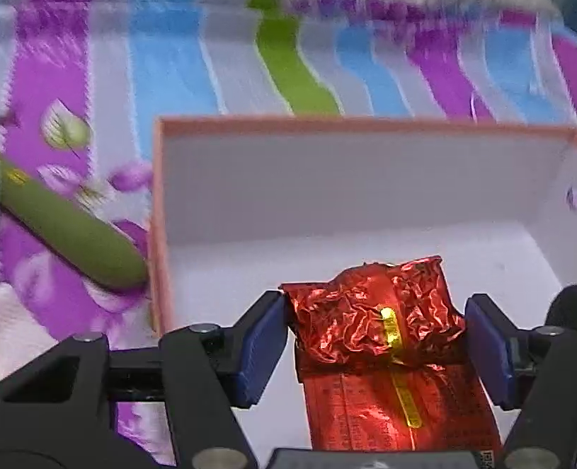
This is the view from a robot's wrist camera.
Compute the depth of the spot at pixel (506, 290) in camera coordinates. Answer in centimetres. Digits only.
41.4
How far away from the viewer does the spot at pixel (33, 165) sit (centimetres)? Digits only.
38.4
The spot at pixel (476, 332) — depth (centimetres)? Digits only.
12.7
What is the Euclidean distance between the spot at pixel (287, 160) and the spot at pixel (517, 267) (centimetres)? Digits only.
23.5
